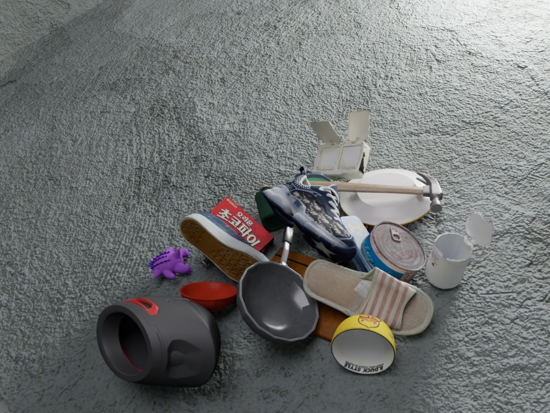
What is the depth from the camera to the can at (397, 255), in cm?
109.2
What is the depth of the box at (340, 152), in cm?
133.1
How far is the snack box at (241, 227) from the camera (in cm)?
122.4
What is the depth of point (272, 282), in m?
1.081
